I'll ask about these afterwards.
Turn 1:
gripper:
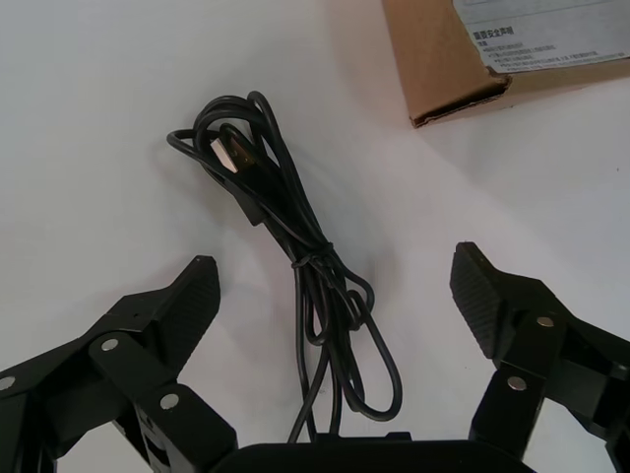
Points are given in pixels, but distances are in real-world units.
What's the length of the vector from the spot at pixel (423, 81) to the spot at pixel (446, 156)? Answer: 1.8 inches
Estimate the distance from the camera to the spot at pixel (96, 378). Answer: 3.8 inches
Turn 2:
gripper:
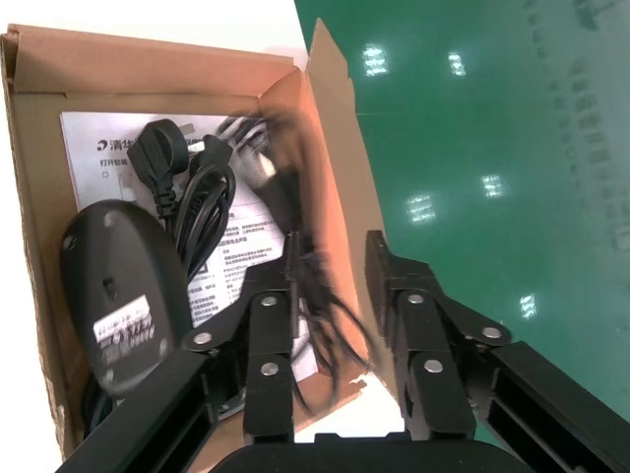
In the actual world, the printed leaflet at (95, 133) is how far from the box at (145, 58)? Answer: 2.3 inches
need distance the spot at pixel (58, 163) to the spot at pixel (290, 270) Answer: 8.1 inches
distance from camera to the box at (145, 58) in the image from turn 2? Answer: 10.3 inches
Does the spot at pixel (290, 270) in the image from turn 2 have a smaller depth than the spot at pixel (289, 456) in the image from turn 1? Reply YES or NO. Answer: NO
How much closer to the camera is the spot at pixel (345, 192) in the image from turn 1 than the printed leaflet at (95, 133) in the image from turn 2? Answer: 3.5 inches
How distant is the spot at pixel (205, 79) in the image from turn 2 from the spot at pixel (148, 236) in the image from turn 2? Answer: 5.8 inches
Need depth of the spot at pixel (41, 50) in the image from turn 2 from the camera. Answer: 8.8 inches
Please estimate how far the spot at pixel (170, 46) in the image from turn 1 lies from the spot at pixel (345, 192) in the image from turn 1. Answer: 3.5 inches
